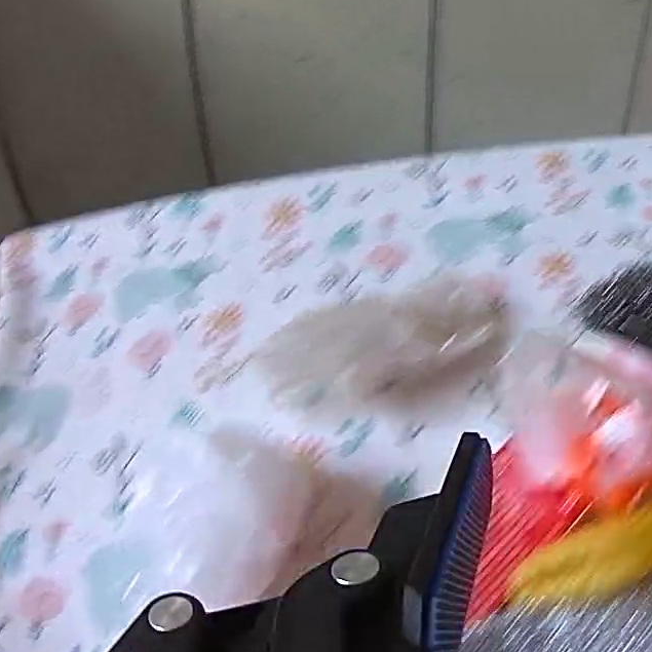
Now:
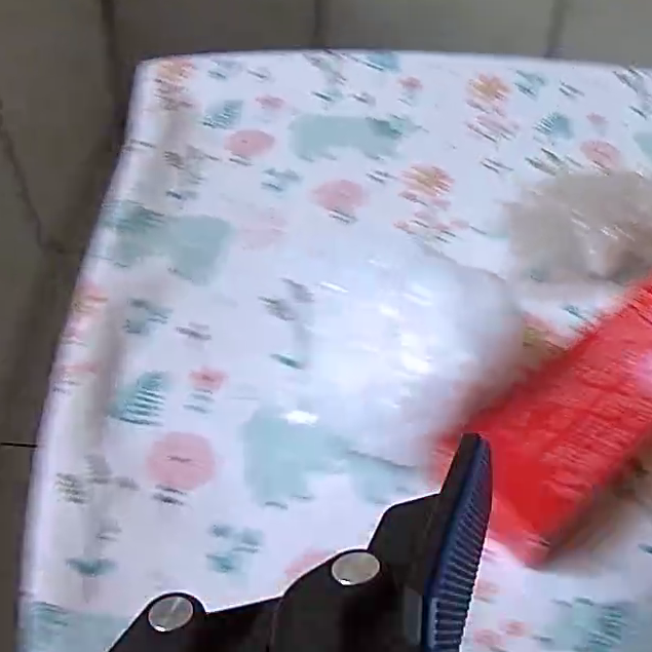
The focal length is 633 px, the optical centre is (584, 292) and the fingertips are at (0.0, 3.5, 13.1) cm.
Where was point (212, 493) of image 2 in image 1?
[65, 620]
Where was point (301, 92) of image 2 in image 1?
[122, 251]
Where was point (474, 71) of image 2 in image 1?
[270, 198]
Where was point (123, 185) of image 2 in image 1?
out of view
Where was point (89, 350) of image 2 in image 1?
out of view
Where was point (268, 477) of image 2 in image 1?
[103, 604]
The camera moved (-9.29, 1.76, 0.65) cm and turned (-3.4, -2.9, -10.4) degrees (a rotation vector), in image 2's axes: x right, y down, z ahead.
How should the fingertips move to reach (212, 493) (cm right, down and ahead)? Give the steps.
Same point in image 1: (65, 620)
Lens distortion: too large to triangulate
Depth ≈ 16.2 cm
Right of the camera ≈ -11.4 cm
Down from the camera ≈ 6.1 cm
Offset = (right, down, depth) − fingertips = (-11.4, 6.1, 16.2) − (0.0, 3.5, 13.1) = (-11.4, 2.6, 3.1) cm
If I closed now, would that point be between the fingertips? no
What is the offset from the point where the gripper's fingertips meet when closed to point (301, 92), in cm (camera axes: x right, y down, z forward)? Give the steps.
Same point in image 1: (122, 251)
Lens distortion: too large to triangulate
Depth ≈ 29.5 cm
Right of the camera ≈ -14.8 cm
Down from the camera ≈ -10.4 cm
Offset = (right, down, depth) − fingertips = (-14.8, -10.4, 29.5) − (0.0, 3.5, 13.1) = (-14.8, -13.9, 16.4) cm
If I closed now, would that point be between the fingertips? no
